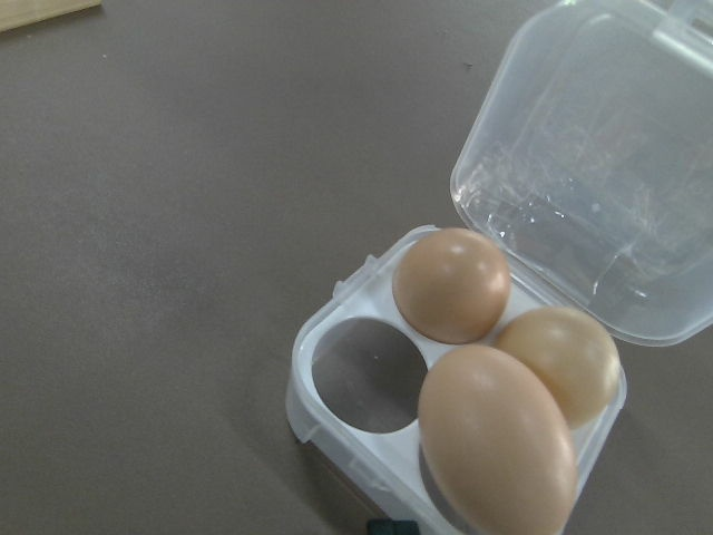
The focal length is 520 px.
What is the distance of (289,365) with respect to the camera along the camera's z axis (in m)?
0.206

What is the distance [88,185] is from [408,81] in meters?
0.208

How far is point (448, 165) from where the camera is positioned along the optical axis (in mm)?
302

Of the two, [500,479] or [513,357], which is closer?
[500,479]

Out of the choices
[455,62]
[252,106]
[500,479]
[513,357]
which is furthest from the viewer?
[455,62]

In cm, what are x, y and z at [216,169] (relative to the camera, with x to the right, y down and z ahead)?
(-6.9, -5.0, 25.6)

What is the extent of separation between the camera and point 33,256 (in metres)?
0.206

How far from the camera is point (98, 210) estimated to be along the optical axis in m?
0.226

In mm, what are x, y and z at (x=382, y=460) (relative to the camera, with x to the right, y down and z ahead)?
(8, 57, 156)

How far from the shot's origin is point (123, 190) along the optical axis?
0.235 meters

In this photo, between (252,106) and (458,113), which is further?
(458,113)

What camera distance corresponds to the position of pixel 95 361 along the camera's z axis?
188 mm

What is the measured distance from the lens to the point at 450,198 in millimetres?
285

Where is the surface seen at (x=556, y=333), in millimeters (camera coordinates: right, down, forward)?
(65, 20, 168)

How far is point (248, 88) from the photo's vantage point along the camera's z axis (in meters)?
0.298

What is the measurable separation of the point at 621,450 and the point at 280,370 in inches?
5.82

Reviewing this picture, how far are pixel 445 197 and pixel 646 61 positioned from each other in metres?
0.111

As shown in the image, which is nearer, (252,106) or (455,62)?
(252,106)

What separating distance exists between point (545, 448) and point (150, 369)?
0.138 meters

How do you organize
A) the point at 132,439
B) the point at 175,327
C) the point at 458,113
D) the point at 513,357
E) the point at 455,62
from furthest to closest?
the point at 455,62
the point at 458,113
the point at 175,327
the point at 132,439
the point at 513,357

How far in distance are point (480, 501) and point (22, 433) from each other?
14.6 centimetres

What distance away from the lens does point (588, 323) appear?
6.81 inches

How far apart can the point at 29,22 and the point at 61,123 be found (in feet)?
0.272
